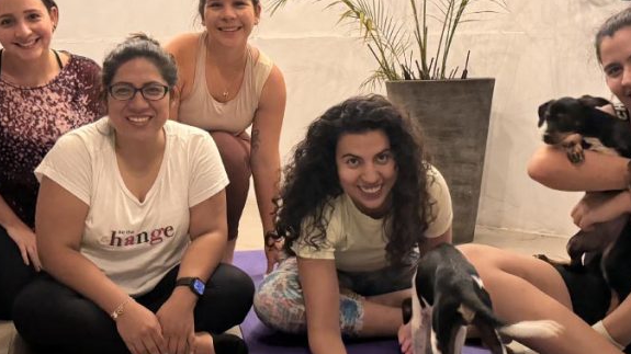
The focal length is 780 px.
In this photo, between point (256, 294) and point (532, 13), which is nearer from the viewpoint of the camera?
point (256, 294)

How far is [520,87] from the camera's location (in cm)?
424

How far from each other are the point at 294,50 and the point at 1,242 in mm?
2903

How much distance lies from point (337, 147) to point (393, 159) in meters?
0.15

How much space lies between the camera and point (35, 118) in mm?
2570

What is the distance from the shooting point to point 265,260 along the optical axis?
11.2 feet

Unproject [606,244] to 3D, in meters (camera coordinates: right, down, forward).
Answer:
(0.78, 0.18, 2.16)

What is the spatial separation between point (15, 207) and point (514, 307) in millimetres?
1698

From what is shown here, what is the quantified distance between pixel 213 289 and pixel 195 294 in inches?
3.6

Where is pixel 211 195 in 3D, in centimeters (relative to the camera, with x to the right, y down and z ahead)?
(-30, 5, 221)

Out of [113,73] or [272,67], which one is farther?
[272,67]

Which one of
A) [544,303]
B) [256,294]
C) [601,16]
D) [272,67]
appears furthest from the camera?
[601,16]

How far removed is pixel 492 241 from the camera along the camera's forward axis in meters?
4.00

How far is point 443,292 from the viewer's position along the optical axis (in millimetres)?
1645

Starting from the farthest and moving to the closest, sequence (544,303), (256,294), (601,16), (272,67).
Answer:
(601,16) > (272,67) > (256,294) > (544,303)

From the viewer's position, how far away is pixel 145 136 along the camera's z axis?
210 centimetres

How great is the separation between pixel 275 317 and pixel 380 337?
0.32 m

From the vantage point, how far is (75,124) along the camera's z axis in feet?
8.61

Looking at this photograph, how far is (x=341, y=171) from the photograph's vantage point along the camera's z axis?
6.74 feet

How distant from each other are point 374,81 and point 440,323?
352cm

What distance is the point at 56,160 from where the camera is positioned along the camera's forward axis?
208 cm

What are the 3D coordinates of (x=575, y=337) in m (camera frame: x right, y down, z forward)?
(0.64, 0.39, 1.95)

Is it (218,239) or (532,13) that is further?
(532,13)
